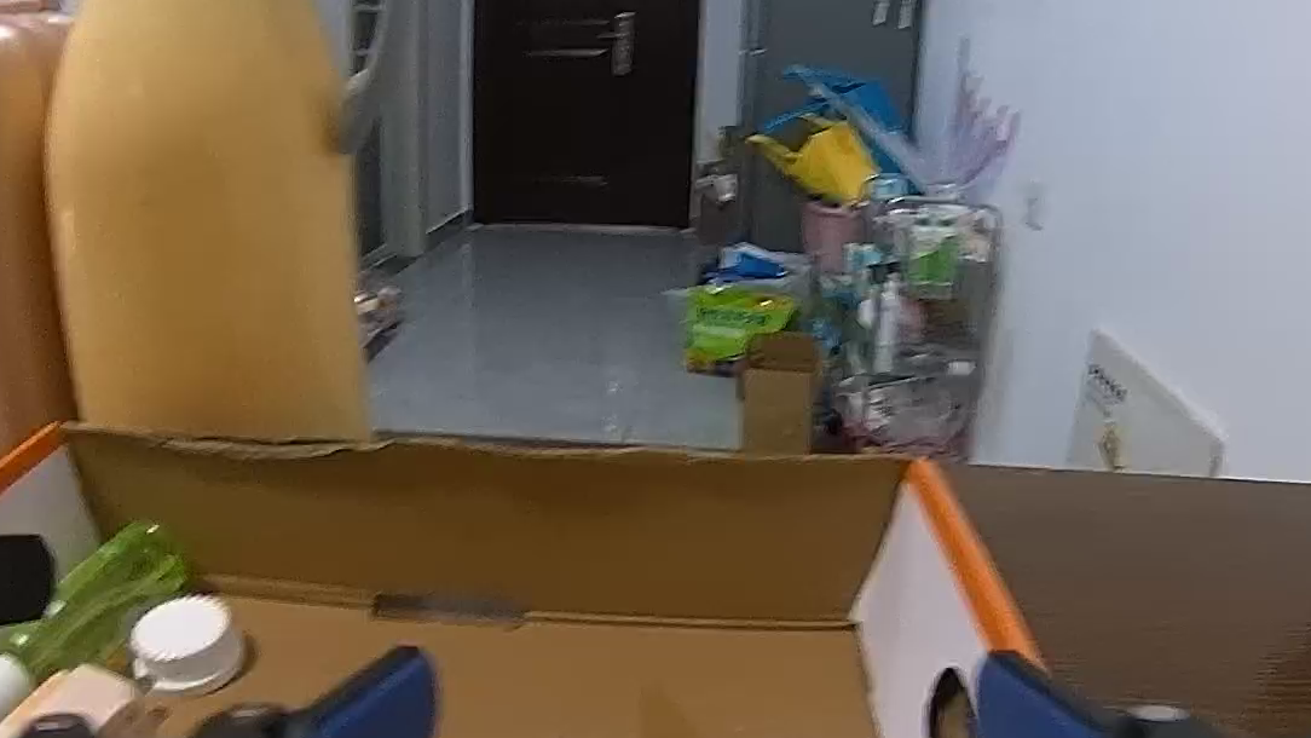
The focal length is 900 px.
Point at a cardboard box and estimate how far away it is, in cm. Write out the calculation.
Pixel: (783, 363)
Edge pixels: (741, 393), (816, 393)
Size in pixels = 816 - 741 = 75 px
Actual size ≈ 16.9 cm
Distance from the camera = focal length × actual size / size in pixels = 900 × 16.9 / 75 = 202.8 cm
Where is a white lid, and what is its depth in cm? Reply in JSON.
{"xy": [185, 646], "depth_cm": 25.7}
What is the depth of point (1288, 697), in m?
0.28
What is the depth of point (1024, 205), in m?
1.65
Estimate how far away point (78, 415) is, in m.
0.35
